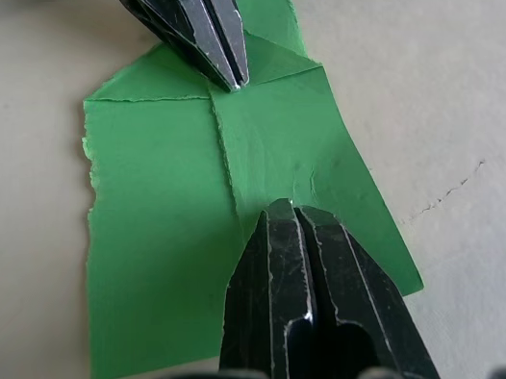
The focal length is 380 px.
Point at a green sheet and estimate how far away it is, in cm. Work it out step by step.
Position in the image: (190, 157)
Edge pixels: (89, 226), (340, 117)
Span in the image = √((340 - 89)² + (226 - 117)²) = 274 px
Real span ≈ 8.1 cm
Depth = focal length × real span / span in the image = 380 × 8.1 / 274 = 11.2 cm
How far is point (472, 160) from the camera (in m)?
0.115
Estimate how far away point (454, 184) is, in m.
0.111
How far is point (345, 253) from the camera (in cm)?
7.1
